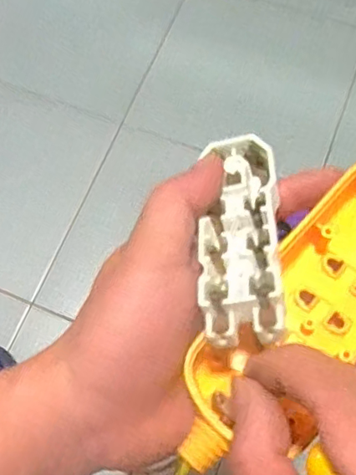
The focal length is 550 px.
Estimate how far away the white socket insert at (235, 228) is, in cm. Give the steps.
Opposite edges: (224, 139), (236, 346)
Physical size ≈ 8.7 cm
Apparent size = √((236 − 224)² + (346 − 139)²) = 207 px
Depth = focal length × physical size ÷ apparent size = 550 × 8.7 ÷ 207 = 23.1 cm
